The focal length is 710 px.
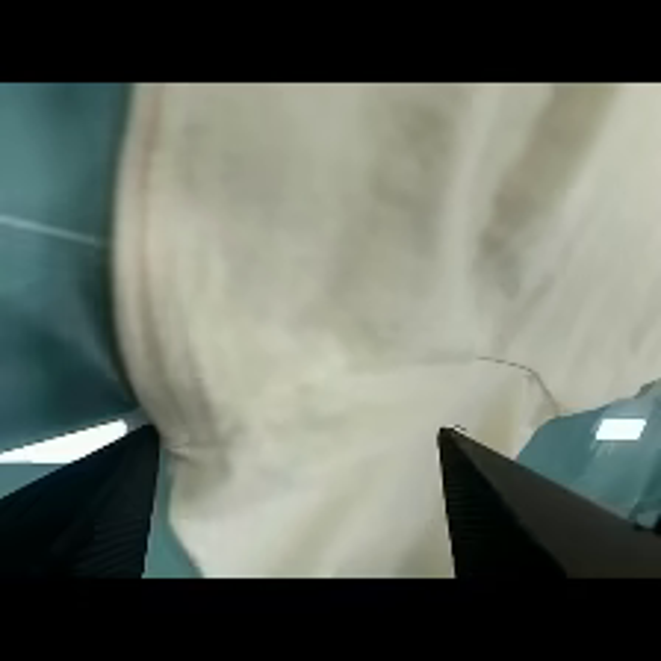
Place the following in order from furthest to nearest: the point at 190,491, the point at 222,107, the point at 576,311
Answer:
1. the point at 576,311
2. the point at 190,491
3. the point at 222,107

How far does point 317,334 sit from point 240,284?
0.036m

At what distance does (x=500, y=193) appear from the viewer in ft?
0.747

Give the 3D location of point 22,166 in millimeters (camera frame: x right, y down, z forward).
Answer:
(-52, -32, 128)

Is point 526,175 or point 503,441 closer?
point 526,175

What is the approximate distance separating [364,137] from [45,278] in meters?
0.085

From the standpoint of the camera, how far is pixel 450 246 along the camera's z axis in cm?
22.3

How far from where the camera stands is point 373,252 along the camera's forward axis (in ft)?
0.658

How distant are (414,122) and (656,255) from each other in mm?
201

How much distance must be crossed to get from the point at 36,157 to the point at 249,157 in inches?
1.86

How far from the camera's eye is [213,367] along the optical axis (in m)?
0.181

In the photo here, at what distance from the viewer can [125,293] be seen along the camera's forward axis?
0.507ft

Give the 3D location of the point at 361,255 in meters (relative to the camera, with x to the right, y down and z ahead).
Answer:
(0.015, -0.024, 0.198)

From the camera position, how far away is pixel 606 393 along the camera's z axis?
0.383m

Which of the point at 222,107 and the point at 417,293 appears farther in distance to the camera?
the point at 417,293

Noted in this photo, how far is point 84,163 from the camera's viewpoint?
135 millimetres

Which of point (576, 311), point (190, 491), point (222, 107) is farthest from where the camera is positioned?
point (576, 311)

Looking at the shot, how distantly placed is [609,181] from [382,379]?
0.122 metres

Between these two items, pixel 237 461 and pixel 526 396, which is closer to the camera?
pixel 237 461

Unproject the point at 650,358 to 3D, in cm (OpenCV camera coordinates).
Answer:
(19.4, 0.9, 40.1)

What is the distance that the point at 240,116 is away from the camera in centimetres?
15.2

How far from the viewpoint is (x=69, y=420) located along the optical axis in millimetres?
161

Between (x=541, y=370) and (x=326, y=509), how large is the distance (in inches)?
4.92
